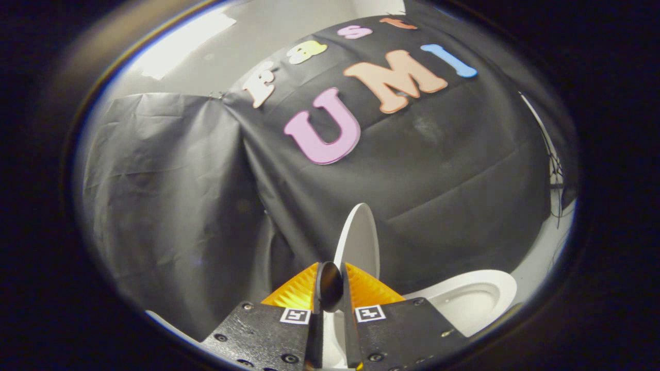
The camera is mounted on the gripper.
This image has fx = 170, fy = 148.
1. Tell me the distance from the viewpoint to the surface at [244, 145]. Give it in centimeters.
About 75.8 cm
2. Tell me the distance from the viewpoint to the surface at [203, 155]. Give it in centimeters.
About 61.5 cm
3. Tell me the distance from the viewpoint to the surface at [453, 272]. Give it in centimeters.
About 46.8 cm
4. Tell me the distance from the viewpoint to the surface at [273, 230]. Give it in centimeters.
About 61.2 cm
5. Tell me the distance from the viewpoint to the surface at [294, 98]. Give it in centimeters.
About 69.6 cm
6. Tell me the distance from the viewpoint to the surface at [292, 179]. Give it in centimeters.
About 69.5 cm
